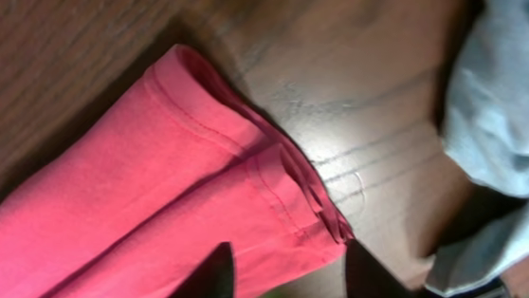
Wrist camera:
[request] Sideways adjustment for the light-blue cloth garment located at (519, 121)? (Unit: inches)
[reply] 3.6 inches to the right
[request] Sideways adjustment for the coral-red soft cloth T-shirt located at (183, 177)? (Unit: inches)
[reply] 2.1 inches to the left
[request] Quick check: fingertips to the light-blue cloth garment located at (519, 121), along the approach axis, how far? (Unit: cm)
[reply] 4.4 centimetres
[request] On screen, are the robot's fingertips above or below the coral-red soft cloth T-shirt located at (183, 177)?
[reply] below
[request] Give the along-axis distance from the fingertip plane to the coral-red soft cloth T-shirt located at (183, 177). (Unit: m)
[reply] 0.063 metres
